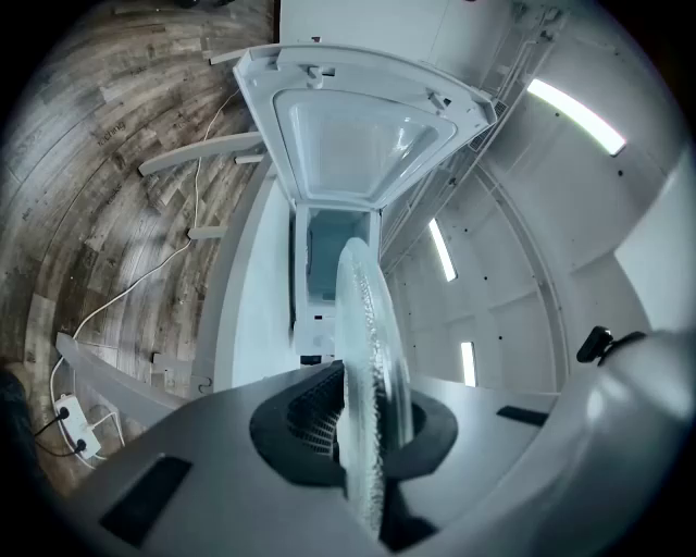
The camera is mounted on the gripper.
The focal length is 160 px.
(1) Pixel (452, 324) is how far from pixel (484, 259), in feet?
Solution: 5.1 ft
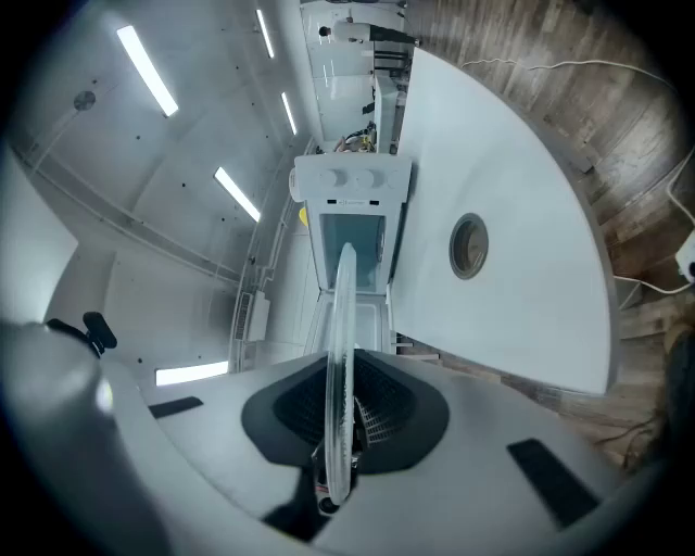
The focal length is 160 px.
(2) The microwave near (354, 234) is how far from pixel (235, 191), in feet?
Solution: 9.3 ft
